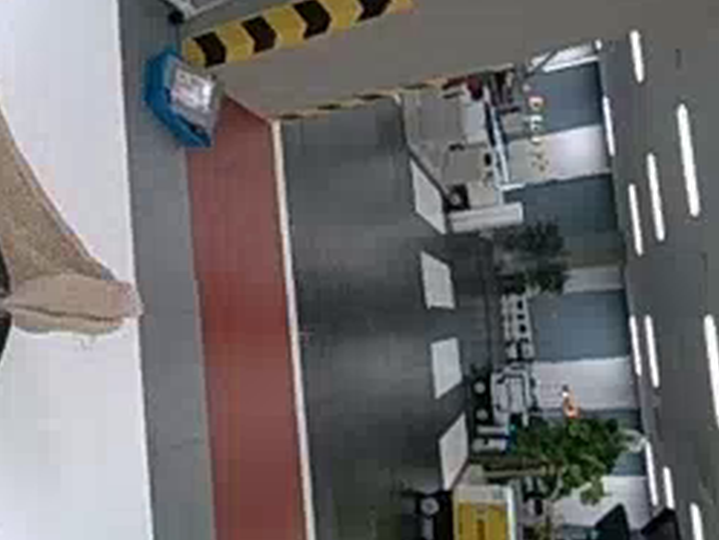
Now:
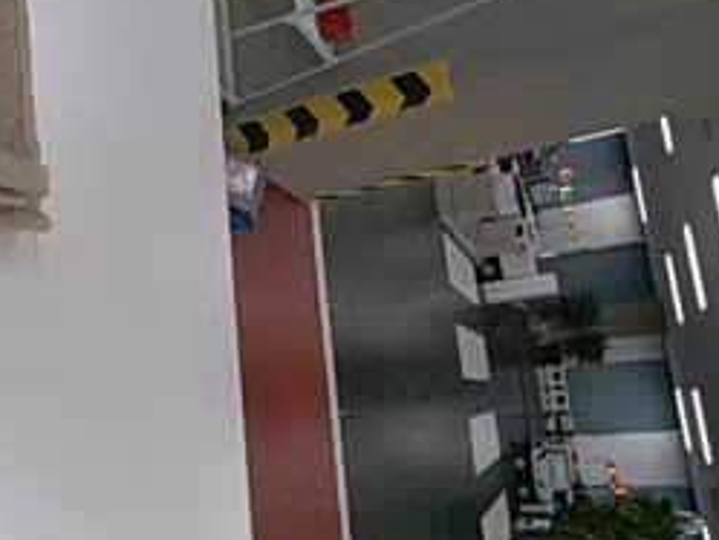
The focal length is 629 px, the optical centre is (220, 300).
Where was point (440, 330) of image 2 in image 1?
[405, 258]
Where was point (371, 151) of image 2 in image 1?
[333, 67]
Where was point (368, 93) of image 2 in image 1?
[326, 3]
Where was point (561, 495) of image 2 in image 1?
[517, 417]
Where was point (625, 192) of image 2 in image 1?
[594, 122]
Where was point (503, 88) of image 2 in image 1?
out of view
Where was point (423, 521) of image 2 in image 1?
[381, 440]
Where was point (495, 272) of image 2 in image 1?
[462, 202]
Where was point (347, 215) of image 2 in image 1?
[312, 138]
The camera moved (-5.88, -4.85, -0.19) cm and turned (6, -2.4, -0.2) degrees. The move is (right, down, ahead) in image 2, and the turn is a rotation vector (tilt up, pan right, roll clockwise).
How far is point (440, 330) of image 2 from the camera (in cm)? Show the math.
Same point in image 1: (405, 258)
Lens distortion: small
Corrected for the turn = (405, 258) rotated by (-6, 2.4, 0.2) degrees = (434, 325)
Parallax in x = 434 - 440 = -6 px, too small to triangulate
Estimated depth: about 543.7 cm
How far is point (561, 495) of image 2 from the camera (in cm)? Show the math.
Same point in image 1: (517, 417)
Lens distortion: small
Corrected for the turn = (517, 417) rotated by (-6, 2.4, 0.2) degrees = (558, 491)
Parallax in y = 491 - 495 = -4 px, too small to triangulate
Estimated depth: about 802.7 cm
